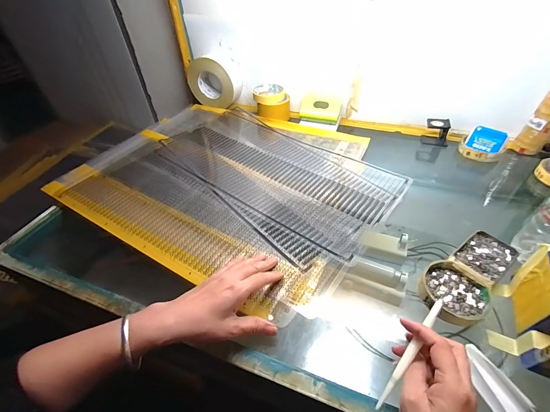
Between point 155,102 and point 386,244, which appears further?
point 155,102

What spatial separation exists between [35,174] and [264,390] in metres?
1.085

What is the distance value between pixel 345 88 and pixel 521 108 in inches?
15.11

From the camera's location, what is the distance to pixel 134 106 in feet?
4.162

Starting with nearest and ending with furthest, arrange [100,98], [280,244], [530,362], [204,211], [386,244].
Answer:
[530,362], [280,244], [204,211], [386,244], [100,98]

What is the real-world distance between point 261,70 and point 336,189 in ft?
1.487

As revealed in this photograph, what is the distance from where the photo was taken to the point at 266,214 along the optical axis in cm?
48.9

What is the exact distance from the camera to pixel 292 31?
2.349ft

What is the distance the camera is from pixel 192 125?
2.477 feet

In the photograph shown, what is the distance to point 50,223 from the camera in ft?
1.738

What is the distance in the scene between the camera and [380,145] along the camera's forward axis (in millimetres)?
766

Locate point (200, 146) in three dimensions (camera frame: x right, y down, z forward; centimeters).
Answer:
(-17.7, -14.3, 65.4)

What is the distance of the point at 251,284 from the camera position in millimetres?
333

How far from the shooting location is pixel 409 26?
65.9cm

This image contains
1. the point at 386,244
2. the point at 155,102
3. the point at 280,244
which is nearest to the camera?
the point at 280,244

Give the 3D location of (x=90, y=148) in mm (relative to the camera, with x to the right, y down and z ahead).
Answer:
(-755, -235, 1123)

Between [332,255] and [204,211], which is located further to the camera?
[204,211]

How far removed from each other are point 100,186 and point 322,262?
456 millimetres

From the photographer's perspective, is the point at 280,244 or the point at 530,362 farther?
the point at 280,244

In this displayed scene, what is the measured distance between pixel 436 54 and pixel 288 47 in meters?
0.362

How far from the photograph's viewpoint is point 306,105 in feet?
2.323

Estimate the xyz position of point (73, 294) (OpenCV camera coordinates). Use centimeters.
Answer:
(-29.8, 13.2, 40.6)

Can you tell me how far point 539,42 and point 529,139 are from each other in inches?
7.66
